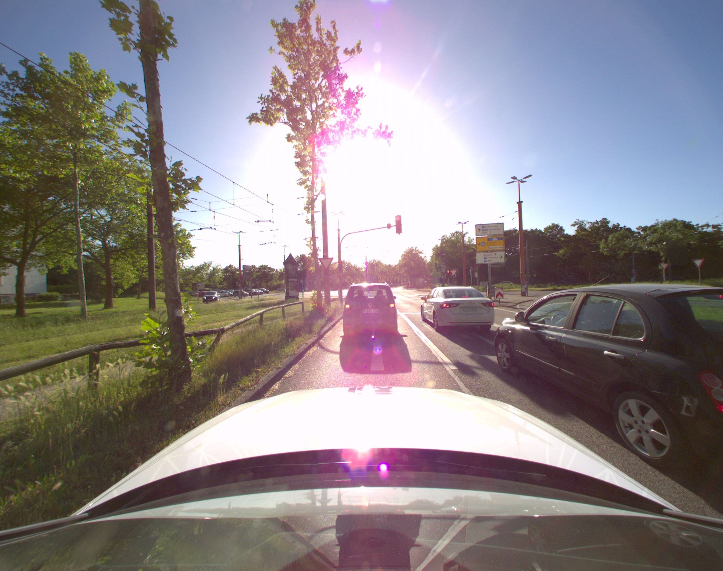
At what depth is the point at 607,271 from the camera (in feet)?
190

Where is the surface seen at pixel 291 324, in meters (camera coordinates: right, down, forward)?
(-2.48, 1.30, 8.92)

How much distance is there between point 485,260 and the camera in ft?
72.7

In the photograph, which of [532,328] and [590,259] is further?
[590,259]

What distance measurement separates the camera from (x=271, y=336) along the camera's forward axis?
6789 mm

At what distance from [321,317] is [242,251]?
4647 cm

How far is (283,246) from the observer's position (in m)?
73.0

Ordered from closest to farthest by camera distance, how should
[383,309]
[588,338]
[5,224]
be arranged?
[588,338]
[383,309]
[5,224]

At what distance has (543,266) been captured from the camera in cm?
6027

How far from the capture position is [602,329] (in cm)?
295

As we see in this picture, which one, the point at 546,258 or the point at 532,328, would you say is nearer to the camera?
the point at 532,328

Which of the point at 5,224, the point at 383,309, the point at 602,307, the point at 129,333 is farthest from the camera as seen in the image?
the point at 5,224

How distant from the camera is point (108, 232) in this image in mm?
26238

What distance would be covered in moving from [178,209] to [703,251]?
3171 inches

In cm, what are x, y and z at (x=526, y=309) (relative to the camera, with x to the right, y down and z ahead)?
(249, 39, 421)

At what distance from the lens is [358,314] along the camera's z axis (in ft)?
26.8

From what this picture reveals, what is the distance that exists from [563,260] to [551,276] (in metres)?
5.40

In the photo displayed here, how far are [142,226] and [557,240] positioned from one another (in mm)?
72334

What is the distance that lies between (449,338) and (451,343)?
695 millimetres

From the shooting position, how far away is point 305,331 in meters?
8.11

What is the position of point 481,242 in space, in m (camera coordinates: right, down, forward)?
(9.39, -3.37, 22.21)

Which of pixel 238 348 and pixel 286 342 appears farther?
pixel 286 342

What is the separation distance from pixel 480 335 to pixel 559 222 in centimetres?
7397
